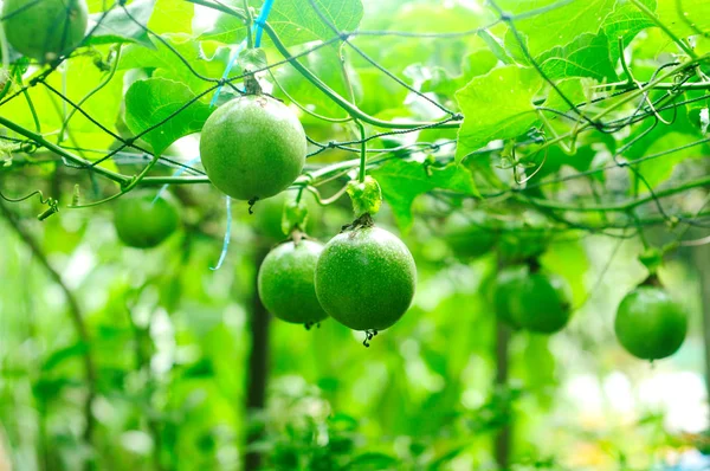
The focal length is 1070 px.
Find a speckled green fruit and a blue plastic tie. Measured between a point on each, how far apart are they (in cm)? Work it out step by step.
Speckled green fruit: at (252, 147), depth ≈ 62.3 cm
Blue plastic tie: at (226, 234), depth ≈ 73.7 cm
Offset in the image plane ≈ 5.8 cm
Depth offset = 73.7 − 62.3 = 11.4 cm
Total distance = √(offset in the image plane² + depth offset²) = √(5.8² + 11.4²) = 12.8 cm
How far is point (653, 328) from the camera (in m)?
0.880
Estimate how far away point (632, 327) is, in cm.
89.1
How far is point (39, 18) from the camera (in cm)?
58.5
